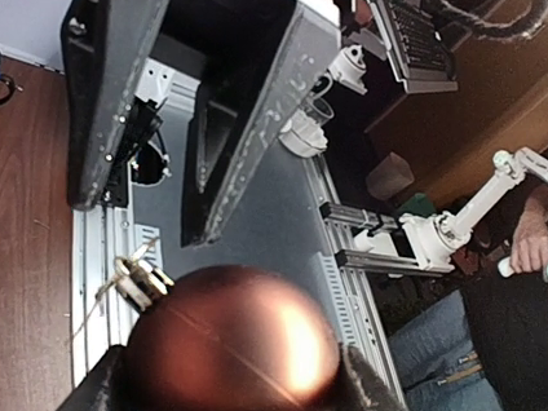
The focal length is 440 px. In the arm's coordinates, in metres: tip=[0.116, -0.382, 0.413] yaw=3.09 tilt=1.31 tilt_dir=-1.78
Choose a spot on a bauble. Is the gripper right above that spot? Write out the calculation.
Bauble: at (233, 353)
Spot straight below the gripper: (231, 369)
Error right in the image ≈ -0.013 m
Error up in the image ≈ -0.006 m, ignoring height (the point only appears above the landing spot because of the viewpoint)
Image right, in the arm's axes = (cos(yaw), sin(yaw)) = (cos(3.09), sin(3.09)) = (-0.999, 0.052)
Image up, in the arm's axes = (-sin(yaw), cos(yaw)) = (-0.052, -0.999)
Move = error right × image right + error up × image up = -0.013 × (-0.999, 0.052) + (-0.006) × (-0.052, -0.999) = (0.013, 0.005) m
Goal = tip + move = (0.116, -0.382) + (0.013, 0.005) = (0.129, -0.377) m
Length of the move = √(0.013² + 0.005²) = 0.014 m
Lined up (within 0.02 m)? 0.014 < 0.02, so yes
